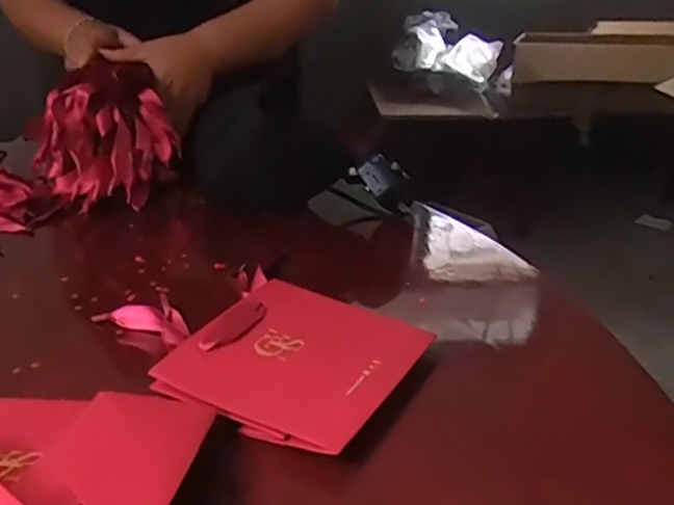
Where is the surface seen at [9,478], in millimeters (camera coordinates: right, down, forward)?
(-152, 105, 301)

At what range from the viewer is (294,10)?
99.2 centimetres

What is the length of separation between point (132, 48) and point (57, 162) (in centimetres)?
20.6

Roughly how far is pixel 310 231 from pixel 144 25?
50.5 centimetres

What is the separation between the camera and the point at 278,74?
101.6cm

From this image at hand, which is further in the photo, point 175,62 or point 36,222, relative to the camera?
point 175,62

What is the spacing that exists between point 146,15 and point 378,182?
56.8 centimetres

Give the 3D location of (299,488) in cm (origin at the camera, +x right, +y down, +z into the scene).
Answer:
(-2.1, 12.9, 35.3)

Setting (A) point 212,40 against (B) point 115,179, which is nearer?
(B) point 115,179

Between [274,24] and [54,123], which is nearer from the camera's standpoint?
[54,123]

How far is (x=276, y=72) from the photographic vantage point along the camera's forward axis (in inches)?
39.80

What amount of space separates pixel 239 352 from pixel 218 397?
45 mm

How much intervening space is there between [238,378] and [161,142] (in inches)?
18.57

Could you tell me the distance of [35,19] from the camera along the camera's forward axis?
100.1cm

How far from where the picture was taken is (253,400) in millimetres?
384

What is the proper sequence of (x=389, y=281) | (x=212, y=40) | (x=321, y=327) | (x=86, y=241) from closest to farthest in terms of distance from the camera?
(x=321, y=327)
(x=389, y=281)
(x=86, y=241)
(x=212, y=40)

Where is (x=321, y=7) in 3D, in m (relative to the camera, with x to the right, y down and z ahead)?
(-0.024, -0.382, 1.008)

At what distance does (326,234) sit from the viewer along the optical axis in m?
0.718

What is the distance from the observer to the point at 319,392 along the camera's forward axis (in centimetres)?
39.4

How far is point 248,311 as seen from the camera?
1.564ft

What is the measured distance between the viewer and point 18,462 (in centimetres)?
31.5

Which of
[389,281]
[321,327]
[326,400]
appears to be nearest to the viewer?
[326,400]

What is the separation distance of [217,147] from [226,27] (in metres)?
0.322
